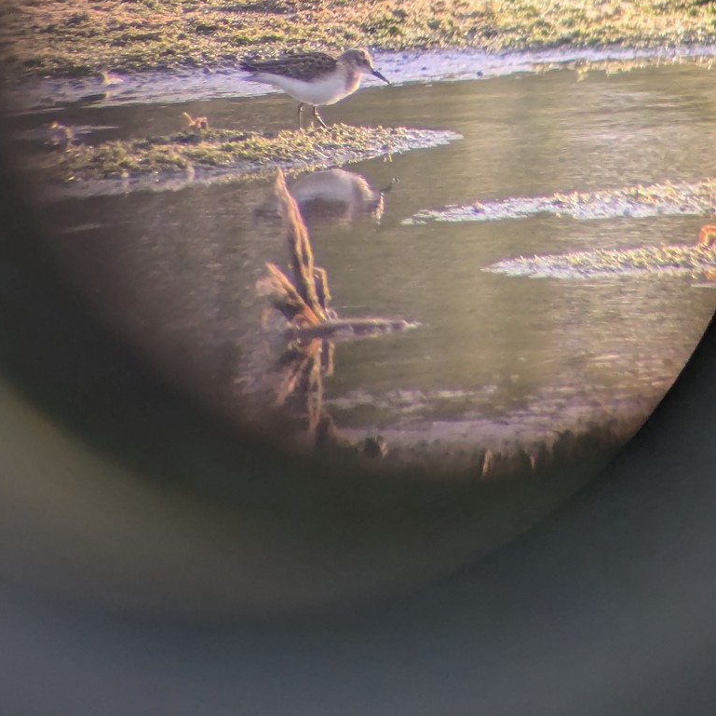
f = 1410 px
- distance from camera to the small sandpiper?
[A] 1.4m [B] 2.3m
- A
